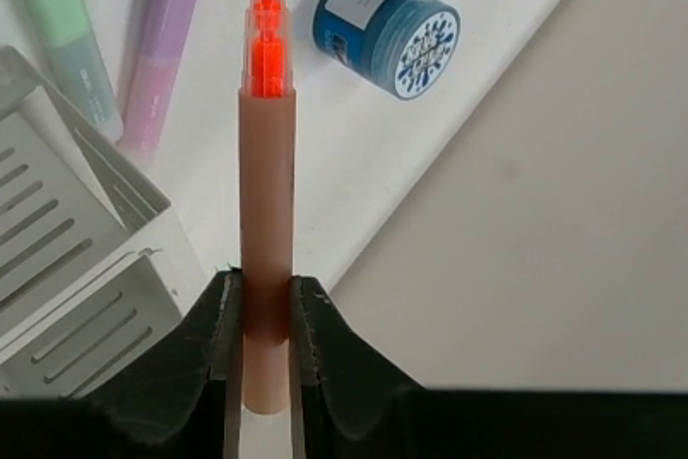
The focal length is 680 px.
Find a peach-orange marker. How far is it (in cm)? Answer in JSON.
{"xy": [267, 101], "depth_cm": 12.4}
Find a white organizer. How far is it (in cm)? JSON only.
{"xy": [5, 259], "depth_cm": 24.1}
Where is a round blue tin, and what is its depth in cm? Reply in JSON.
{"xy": [379, 24], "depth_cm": 40.2}
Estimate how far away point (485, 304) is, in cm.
63.5
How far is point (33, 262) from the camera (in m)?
0.237
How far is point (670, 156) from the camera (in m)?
0.599
